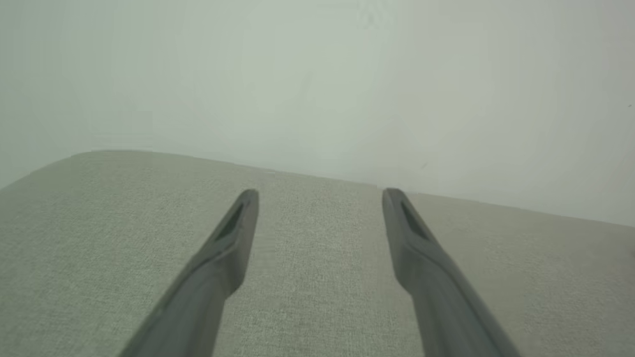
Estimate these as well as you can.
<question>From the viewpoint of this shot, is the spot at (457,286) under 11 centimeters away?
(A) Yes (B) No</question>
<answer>(A)</answer>
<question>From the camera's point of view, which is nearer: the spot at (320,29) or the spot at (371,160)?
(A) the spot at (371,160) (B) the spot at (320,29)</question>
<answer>(B)</answer>
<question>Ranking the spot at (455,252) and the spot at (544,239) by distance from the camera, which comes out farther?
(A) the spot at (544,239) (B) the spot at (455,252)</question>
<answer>(A)</answer>
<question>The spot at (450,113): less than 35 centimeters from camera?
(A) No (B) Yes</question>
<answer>(A)</answer>
